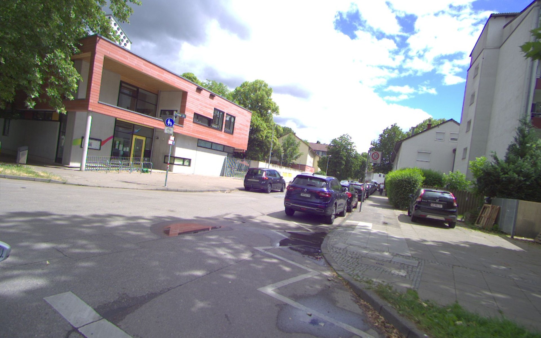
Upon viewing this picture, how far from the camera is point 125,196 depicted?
9.98m

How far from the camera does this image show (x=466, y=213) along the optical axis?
52.1 ft

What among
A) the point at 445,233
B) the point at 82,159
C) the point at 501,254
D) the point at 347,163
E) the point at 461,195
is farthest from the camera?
the point at 347,163

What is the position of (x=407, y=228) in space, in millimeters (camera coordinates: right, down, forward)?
(5325, 1967, 10939)

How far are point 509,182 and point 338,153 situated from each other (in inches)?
2153

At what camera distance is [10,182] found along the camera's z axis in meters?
9.77

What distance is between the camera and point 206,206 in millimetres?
10207

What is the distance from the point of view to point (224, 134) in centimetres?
2849

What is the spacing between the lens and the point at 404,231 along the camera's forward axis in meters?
10.0

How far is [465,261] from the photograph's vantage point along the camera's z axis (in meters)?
6.59

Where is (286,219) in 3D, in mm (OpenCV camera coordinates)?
(535, 1466, 9813)

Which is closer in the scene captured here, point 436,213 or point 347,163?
point 436,213

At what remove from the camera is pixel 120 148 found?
22363mm

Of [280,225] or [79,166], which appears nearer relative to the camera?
[280,225]

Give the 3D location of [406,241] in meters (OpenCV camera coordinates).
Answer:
(3.94, 1.83, 8.12)

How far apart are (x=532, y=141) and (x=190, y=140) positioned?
2354 centimetres

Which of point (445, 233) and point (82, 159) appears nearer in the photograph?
point (445, 233)

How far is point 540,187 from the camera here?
42.9ft

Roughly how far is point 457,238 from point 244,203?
8.25 meters

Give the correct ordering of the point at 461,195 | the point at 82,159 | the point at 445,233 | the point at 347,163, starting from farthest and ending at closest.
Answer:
the point at 347,163
the point at 461,195
the point at 82,159
the point at 445,233

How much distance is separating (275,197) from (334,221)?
6.46 m

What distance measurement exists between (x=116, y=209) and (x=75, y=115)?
51.5 feet

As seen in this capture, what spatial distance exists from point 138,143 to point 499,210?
1063 inches
